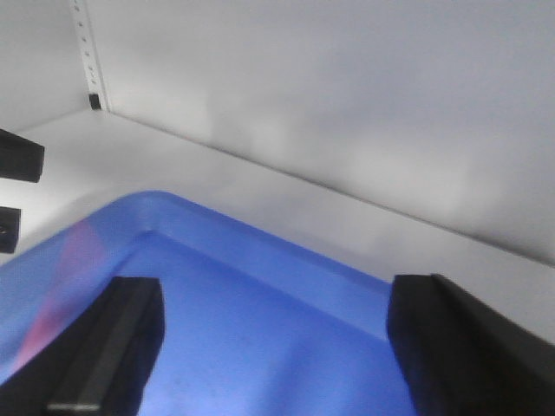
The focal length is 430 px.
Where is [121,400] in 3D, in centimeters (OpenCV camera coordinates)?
(-2.8, 3.7, 7.7)

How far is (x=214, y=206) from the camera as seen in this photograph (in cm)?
42.9

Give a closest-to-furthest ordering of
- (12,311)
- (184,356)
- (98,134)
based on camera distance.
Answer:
(184,356), (12,311), (98,134)

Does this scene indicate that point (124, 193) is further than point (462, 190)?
Yes

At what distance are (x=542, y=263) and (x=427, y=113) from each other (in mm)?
163

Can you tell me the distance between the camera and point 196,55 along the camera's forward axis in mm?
494

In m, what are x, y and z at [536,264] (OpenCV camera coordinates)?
(0.220, 0.061, 0.367)

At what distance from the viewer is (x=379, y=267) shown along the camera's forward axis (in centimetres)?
35.8

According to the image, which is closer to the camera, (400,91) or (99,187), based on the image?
(400,91)

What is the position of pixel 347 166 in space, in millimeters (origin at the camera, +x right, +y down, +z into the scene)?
(73, -28, 444)

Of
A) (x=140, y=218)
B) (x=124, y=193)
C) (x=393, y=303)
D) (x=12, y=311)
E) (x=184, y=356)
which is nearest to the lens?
(x=393, y=303)

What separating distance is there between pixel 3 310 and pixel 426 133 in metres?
0.358

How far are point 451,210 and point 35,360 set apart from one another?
15.08 inches

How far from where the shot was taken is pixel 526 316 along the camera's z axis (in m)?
0.318

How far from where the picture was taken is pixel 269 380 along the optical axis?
10.38 inches

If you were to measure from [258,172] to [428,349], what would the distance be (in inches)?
16.23

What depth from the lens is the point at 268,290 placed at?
0.325m

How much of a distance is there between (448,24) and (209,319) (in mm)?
287

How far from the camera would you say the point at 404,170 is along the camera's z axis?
0.409 meters

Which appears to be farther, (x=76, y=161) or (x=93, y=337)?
(x=76, y=161)

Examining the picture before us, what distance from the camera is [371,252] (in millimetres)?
374

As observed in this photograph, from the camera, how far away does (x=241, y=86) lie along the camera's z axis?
0.477 metres

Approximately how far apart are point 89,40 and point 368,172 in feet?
1.376
